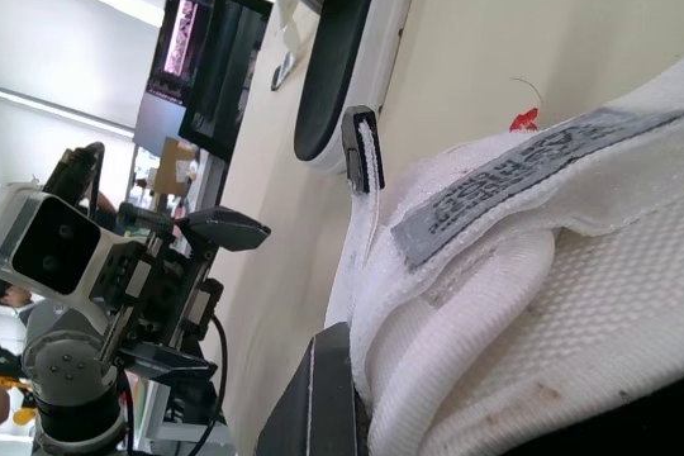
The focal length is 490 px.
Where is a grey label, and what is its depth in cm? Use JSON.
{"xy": [527, 175], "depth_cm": 6.3}
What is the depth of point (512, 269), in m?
0.060
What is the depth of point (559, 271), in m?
0.061
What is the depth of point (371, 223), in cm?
9.6
